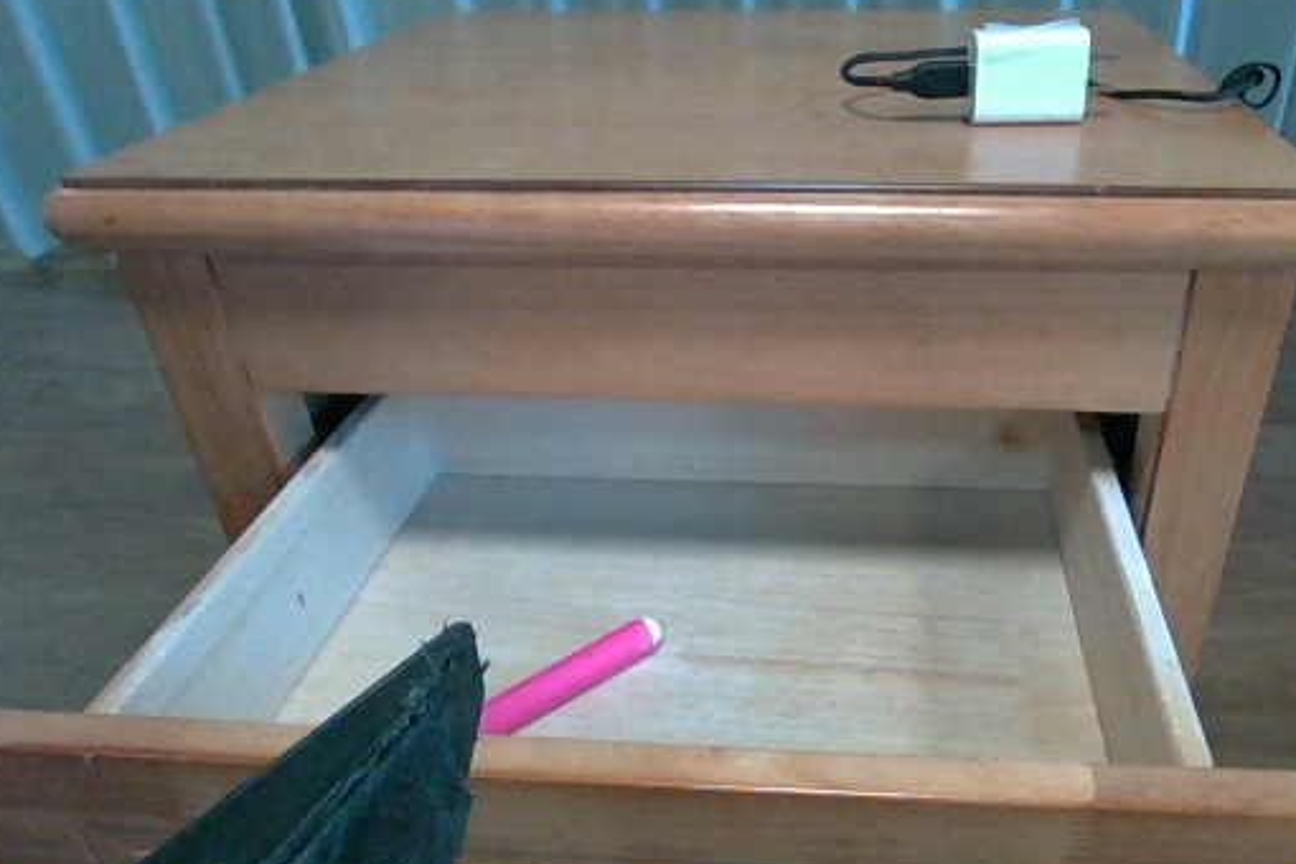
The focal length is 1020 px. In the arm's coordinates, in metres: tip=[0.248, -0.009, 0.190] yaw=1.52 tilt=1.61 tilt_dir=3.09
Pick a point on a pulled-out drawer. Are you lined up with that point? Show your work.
Pulled-out drawer: at (1132, 621)
Going straight down, the gripper lands: below the image
Offset right in the image ≈ 0.103 m
Offset up in the image ≈ 0.201 m
Image right, in the arm's axes = (cos(yaw), sin(yaw)) = (cos(1.52), sin(1.52)) = (0.051, 0.999)
Image up, in the arm's axes = (-sin(yaw), cos(yaw)) = (-0.999, 0.051)
Move = offset right * image right + offset up * image up = 0.103 * (0.051, 0.999) + 0.201 * (-0.999, 0.051) = (-0.196, 0.113) m
New position = tip + move = (0.248, -0.009) + (-0.196, 0.113) = (0.052, 0.104) m
Distance to move = sqrt((-0.196)^2 + 0.113^2) = 0.226 m
Lined up (within 0.02 m)? 0.226 >= 0.02, so no
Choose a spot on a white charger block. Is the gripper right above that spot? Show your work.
White charger block: at (1030, 72)
Going straight down, the gripper lands: below the image
Offset right in the image ≈ 0.085 m
Offset up in the image ≈ 0.345 m
Image right, in the arm's axes = (cos(yaw), sin(yaw)) = (cos(1.52), sin(1.52)) = (0.051, 0.999)
Image up, in the arm's axes = (-sin(yaw), cos(yaw)) = (-0.999, 0.051)
Move = offset right * image right + offset up * image up = 0.085 * (0.051, 0.999) + 0.345 * (-0.999, 0.051) = (-0.340, 0.103) m
New position = tip + move = (0.248, -0.009) + (-0.340, 0.103) = (-0.092, 0.094) m
Distance to move = sqrt((-0.340)^2 + 0.103^2) = 0.355 m
Lined up (within 0.02 m)? 0.355 >= 0.02, so no
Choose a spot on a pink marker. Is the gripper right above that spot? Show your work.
Pink marker: at (570, 677)
Going straight down, the gripper lands: below the image
Offset right in the image ≈ -0.108 m
Offset up in the image ≈ 0.236 m
Image right, in the arm's axes = (cos(yaw), sin(yaw)) = (cos(1.52), sin(1.52)) = (0.051, 0.999)
Image up, in the arm's axes = (-sin(yaw), cos(yaw)) = (-0.999, 0.051)
Move = offset right * image right + offset up * image up = -0.108 * (0.051, 0.999) + 0.236 * (-0.999, 0.051) = (-0.241, -0.096) m
New position = tip + move = (0.248, -0.009) + (-0.241, -0.096) = (0.007, -0.105) m
Distance to move = sqrt((-0.241)^2 + (-0.096)^2) = 0.259 m
Lined up (within 0.02 m)? 0.259 >= 0.02, so no
